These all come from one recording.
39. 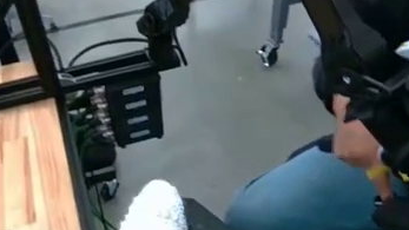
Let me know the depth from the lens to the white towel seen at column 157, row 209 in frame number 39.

9 cm

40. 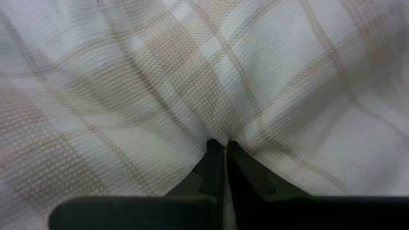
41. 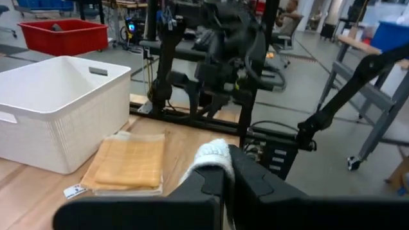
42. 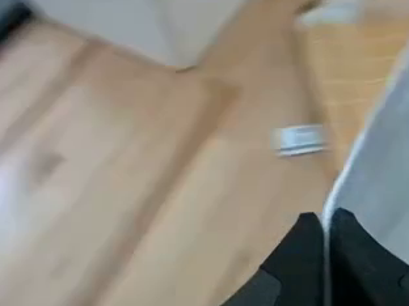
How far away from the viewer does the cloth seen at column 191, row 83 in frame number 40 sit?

10 cm

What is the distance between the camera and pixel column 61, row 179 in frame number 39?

60 cm

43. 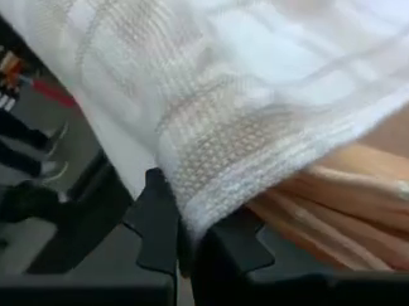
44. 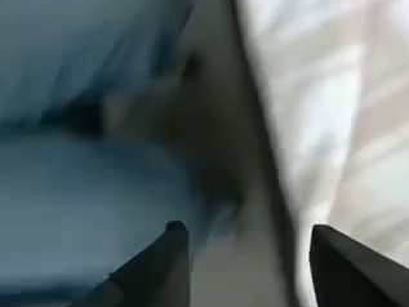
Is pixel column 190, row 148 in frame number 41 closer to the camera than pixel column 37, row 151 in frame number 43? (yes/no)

Yes

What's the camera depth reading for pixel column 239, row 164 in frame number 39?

171 cm

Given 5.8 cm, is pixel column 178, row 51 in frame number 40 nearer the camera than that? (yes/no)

No

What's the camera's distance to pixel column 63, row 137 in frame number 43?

269 cm

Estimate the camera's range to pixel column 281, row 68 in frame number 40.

11 cm

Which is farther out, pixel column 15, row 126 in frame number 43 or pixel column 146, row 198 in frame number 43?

Pixel column 15, row 126 in frame number 43

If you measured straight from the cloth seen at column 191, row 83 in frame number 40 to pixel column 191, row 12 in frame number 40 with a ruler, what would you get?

4 cm

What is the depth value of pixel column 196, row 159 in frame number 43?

10 cm

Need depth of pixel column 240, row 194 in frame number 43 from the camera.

9 cm

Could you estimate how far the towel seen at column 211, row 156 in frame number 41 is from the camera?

9 cm

